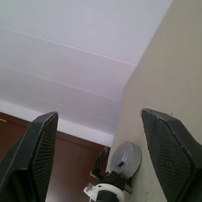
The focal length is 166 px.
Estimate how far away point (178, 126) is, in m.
0.071
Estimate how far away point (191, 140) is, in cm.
6.5
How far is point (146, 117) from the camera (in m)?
0.097
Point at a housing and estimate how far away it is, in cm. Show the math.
Position in the image: (126, 156)
Opposite edges: (119, 173), (134, 144)
Size in the image = sqrt((134 - 119)^2 + (173 - 144)^2) = 33 px
Actual size: about 7.7 cm
Distance = focal length * actual size / size in the image = 166 * 7.7 / 33 = 38.7 cm
